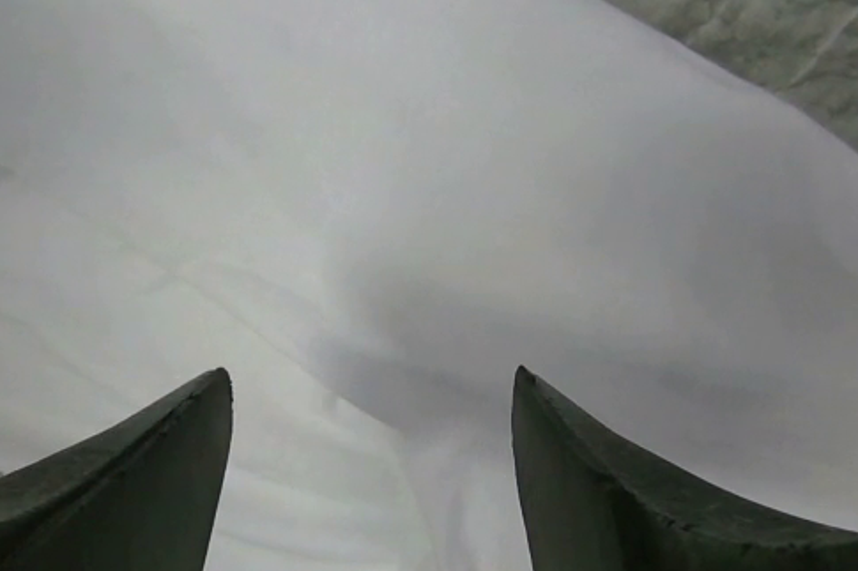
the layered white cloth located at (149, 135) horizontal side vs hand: left
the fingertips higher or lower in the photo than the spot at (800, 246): lower
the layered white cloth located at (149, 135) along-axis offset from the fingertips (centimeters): 8.2
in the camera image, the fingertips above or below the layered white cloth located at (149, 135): below
